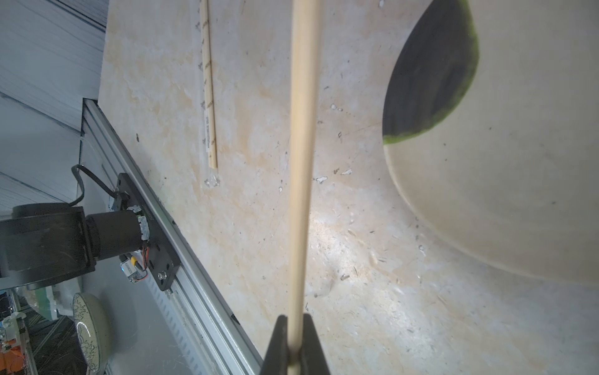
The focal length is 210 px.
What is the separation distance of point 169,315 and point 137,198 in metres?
0.179

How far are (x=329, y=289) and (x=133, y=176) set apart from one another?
35.1 centimetres

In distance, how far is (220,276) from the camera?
26.0 cm

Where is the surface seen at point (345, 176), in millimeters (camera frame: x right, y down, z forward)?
(39, -16, 162)

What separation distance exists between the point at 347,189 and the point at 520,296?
0.367 feet

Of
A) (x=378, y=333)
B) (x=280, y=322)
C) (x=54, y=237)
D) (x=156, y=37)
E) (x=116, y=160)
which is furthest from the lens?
(x=116, y=160)

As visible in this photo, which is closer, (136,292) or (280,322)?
(280,322)

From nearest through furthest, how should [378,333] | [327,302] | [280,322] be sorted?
[280,322] → [378,333] → [327,302]

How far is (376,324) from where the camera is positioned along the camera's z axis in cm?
16.2

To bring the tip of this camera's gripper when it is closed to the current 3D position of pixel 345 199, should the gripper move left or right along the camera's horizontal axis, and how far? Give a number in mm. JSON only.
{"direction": "right", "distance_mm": 38}

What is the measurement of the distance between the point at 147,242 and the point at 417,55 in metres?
0.383

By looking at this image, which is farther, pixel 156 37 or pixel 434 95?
pixel 156 37

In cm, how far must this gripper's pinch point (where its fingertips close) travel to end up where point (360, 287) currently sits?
8.7

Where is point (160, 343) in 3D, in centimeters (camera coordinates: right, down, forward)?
(-23.3, 23.1, 36.1)

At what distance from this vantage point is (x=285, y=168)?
0.627ft

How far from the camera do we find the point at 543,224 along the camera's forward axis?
10.5 cm

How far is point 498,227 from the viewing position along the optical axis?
11.3 centimetres

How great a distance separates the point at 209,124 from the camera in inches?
9.18

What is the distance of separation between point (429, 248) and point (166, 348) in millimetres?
425

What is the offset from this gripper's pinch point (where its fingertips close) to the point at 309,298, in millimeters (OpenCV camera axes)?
(12, 34, 97)

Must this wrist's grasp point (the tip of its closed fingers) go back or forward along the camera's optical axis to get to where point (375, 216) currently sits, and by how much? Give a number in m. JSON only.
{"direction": "forward", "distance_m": 0.058}

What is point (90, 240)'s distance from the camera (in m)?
0.264

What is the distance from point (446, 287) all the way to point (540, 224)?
57mm

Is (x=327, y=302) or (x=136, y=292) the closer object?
(x=327, y=302)

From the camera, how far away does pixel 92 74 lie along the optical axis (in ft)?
1.309

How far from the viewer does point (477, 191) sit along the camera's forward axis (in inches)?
4.63

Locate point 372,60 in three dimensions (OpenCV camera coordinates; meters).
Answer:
(0.053, -0.088, 0.144)
